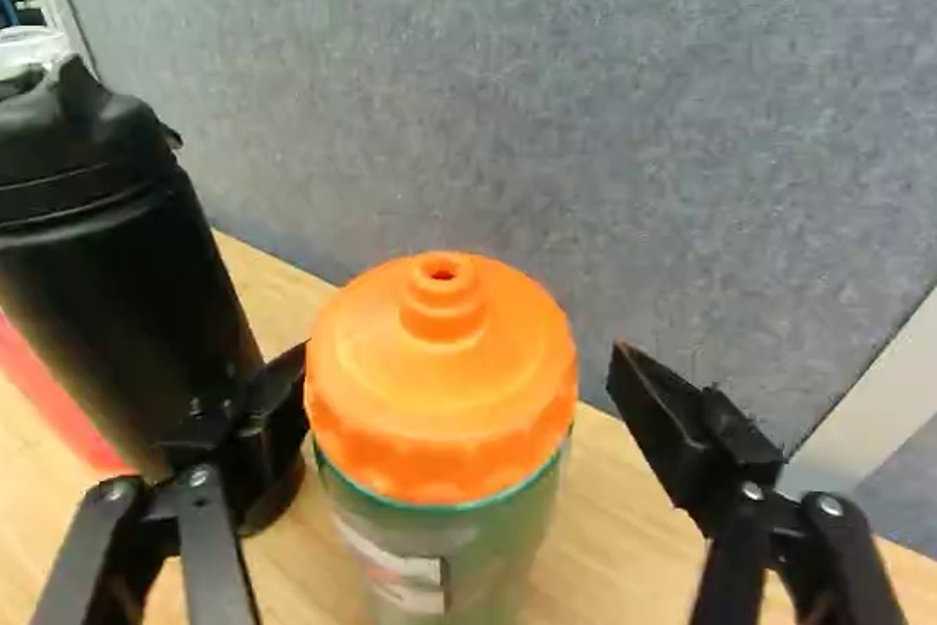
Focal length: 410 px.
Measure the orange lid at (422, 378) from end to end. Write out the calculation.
Real size ≈ 6.4 cm
Opposite edges: (305, 378), (576, 378)
Size in pixels = 576 - 305 = 271 px
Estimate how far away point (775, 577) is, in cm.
22.7
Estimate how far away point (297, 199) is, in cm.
43.0
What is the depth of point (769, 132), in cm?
20.3
